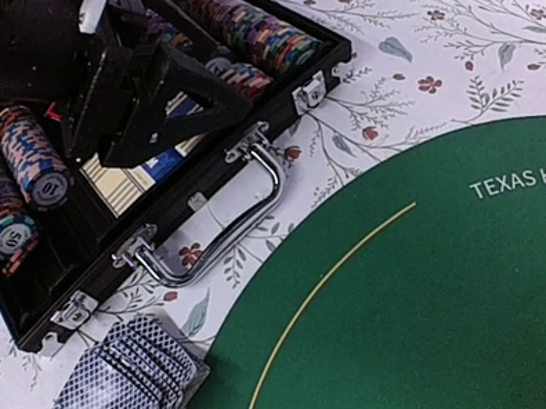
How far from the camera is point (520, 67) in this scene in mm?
304

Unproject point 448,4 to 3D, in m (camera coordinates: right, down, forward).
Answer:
(0.142, -0.170, 0.352)

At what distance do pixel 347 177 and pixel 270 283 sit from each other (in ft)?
0.271

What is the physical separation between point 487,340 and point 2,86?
27.3cm

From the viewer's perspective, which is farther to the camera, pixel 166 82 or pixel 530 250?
pixel 530 250

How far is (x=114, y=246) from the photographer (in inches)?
10.66

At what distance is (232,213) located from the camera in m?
0.300

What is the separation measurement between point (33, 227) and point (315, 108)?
0.218 m

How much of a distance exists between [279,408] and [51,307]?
14.8 centimetres

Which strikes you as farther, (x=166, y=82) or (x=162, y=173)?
(x=162, y=173)

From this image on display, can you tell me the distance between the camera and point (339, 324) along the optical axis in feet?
0.814

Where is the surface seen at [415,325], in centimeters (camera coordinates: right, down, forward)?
(7.5, 6.5, 23.7)

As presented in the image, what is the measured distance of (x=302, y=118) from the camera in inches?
12.78

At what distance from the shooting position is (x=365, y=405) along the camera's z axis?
22.3 cm

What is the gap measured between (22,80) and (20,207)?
0.144m

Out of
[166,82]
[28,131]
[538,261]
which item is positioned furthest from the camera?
[28,131]

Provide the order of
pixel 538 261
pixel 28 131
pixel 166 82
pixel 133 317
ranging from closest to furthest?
pixel 166 82, pixel 538 261, pixel 133 317, pixel 28 131

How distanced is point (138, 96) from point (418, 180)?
0.169 m

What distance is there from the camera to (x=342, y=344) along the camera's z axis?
0.795 ft

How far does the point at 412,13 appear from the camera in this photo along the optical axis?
35.5cm

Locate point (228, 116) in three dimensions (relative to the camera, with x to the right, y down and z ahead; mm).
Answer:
(-25, -49, 262)

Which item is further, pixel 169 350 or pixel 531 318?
pixel 169 350

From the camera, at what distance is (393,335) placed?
0.237 m
